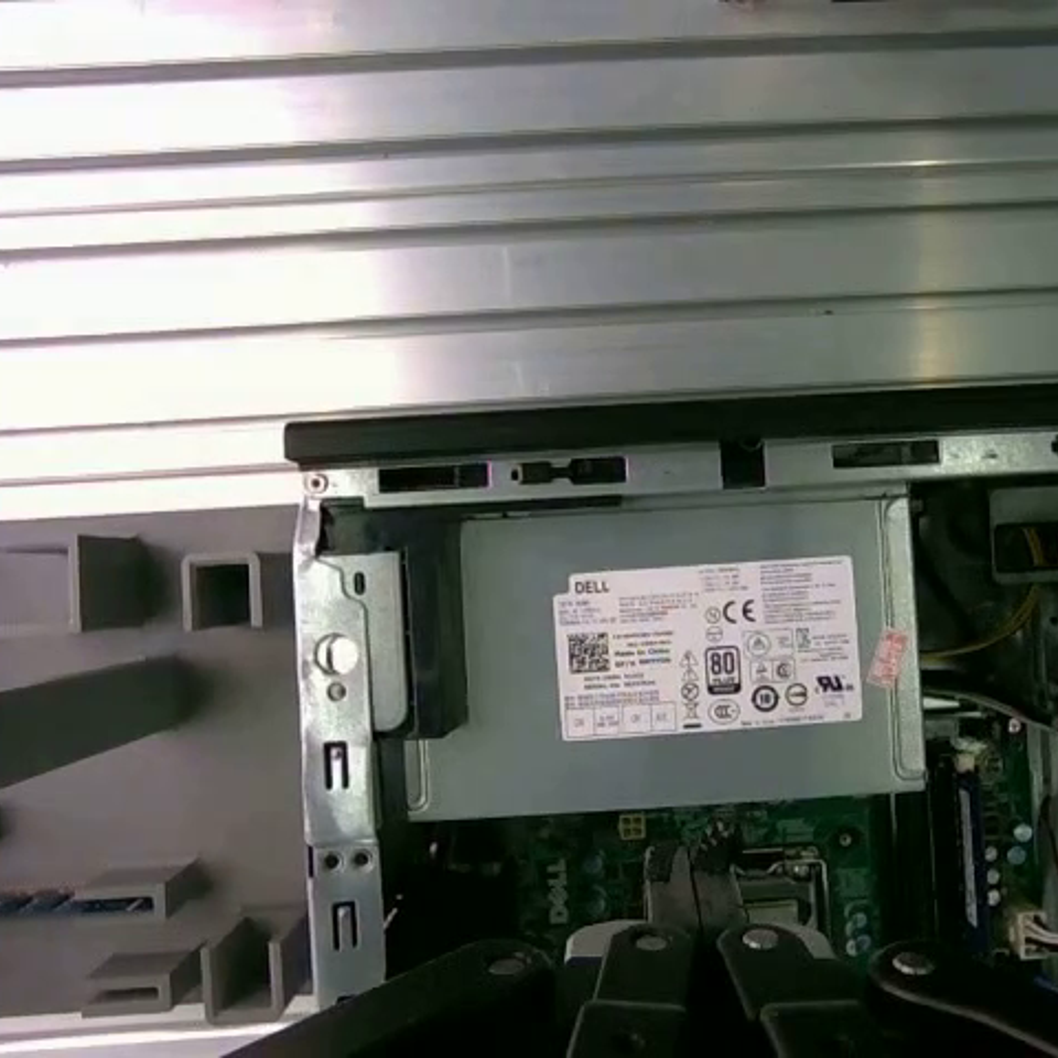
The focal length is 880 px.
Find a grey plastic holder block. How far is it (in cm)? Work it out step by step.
Position in the image: (139, 981)
Edge pixels: (139, 952), (142, 1012)
Size in pixels = √((142 − 139)² + (1012 − 952)²) = 60 px
Physical size ≈ 2.3 cm
Distance = focal length × physical size / size in pixels = 880 × 2.3 / 60 = 33.7 cm
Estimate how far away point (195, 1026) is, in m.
0.370
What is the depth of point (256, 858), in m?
0.369
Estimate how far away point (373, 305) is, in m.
0.382
